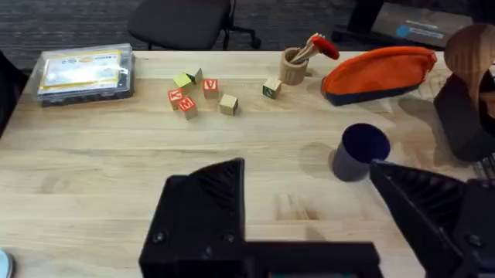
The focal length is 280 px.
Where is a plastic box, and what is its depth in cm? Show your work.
Location: (86, 71)
Endpoints: (30, 80), (134, 69)
Apparent span = sqrt((134 - 30)^2 + (80 - 69)^2) = 105 px
Actual span ≈ 24.3 cm
Depth = focal length * actual span / apparent span = 280 * 24.3 / 105 = 64.8 cm
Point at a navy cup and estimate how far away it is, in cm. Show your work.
Location: (360, 150)
Endpoints: (334, 174), (379, 130)
Apparent span = sqrt((379 - 334)^2 + (174 - 130)^2) = 63 px
Actual span ≈ 11.3 cm
Depth = focal length * actual span / apparent span = 280 * 11.3 / 63 = 50.2 cm
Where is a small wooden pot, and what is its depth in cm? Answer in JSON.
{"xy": [294, 68], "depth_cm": 59.2}
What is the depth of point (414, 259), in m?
0.463
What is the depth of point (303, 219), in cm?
49.4
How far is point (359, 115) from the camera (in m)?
0.598
